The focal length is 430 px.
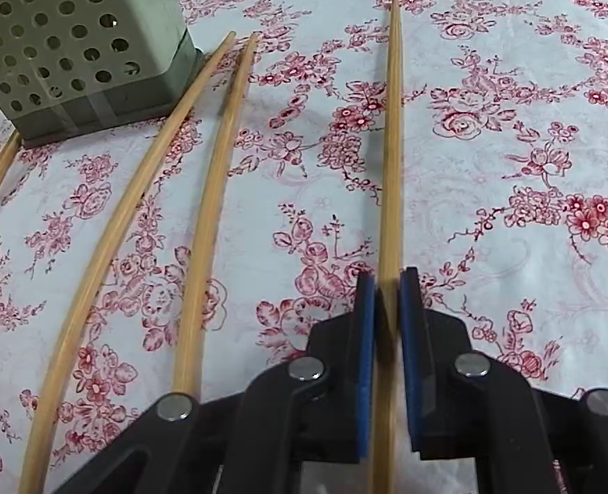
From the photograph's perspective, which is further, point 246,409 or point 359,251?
point 359,251

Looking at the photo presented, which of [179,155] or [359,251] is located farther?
[179,155]

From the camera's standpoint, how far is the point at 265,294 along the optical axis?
5.49 inches

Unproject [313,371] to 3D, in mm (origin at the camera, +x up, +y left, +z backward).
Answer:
(-25, -1, -83)

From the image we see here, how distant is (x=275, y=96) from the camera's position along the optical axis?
0.638ft

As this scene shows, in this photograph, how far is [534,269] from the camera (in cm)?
12.1

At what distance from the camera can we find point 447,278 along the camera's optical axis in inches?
5.03

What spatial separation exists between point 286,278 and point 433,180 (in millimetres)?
64

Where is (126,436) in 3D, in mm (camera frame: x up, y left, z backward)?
(-36, 34, -69)

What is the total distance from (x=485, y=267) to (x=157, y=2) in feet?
0.609

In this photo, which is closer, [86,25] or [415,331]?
[415,331]

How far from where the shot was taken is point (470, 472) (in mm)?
97

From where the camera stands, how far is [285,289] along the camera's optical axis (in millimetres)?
139

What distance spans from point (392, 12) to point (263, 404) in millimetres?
225

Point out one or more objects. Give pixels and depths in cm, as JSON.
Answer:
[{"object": "pale green perforated plastic holder", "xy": [64, 7], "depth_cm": 15.0}]

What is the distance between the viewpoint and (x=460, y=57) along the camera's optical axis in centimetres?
18.6

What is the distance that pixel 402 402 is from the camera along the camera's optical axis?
113mm

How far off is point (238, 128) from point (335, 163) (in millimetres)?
53
